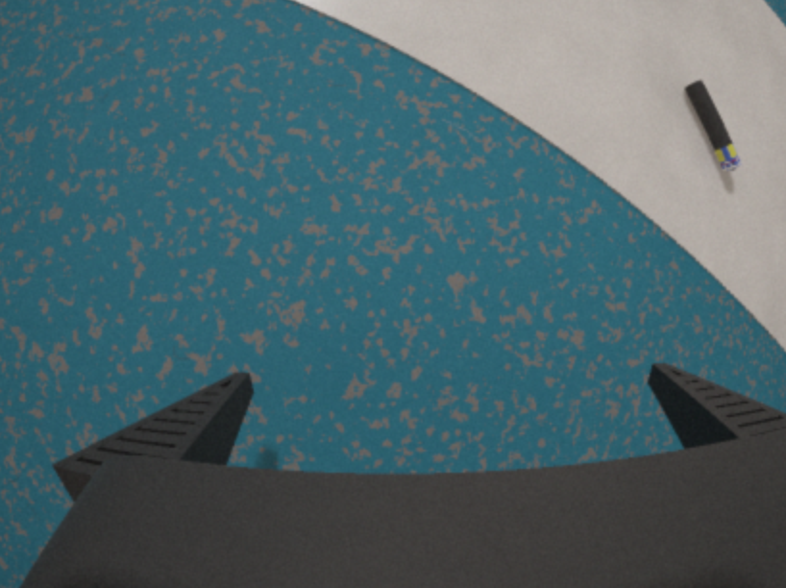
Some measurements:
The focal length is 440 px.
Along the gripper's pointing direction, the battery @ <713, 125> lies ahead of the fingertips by 9.1 centimeters.
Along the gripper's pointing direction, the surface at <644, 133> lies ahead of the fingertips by 8.5 centimeters.
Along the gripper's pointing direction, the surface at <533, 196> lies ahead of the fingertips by 6.0 centimeters.
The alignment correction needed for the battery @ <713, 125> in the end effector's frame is 12.7 centimeters right and 7.1 centimeters up.
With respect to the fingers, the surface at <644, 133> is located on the right.
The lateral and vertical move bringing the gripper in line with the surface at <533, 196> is 3.0 centimeters right and 3.4 centimeters up.
